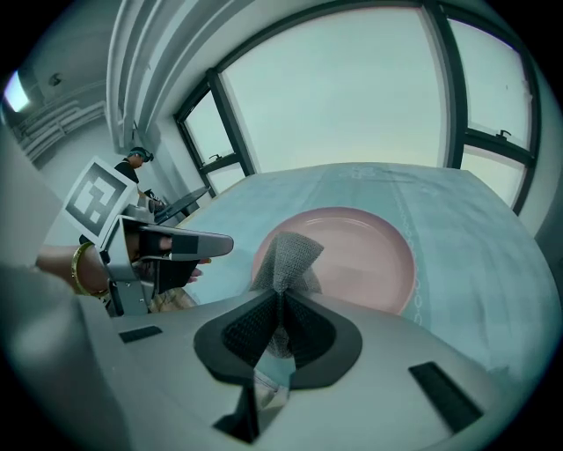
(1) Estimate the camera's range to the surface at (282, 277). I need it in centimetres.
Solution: About 10.5cm.
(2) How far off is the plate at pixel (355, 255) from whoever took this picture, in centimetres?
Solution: About 20.8cm from the camera.
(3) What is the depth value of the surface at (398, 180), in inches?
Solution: It's 13.8in away.
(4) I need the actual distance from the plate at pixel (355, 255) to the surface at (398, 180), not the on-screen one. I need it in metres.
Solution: Around 0.366m.
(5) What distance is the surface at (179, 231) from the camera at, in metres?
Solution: It's roughly 0.126m from the lens.
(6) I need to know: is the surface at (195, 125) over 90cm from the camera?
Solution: yes
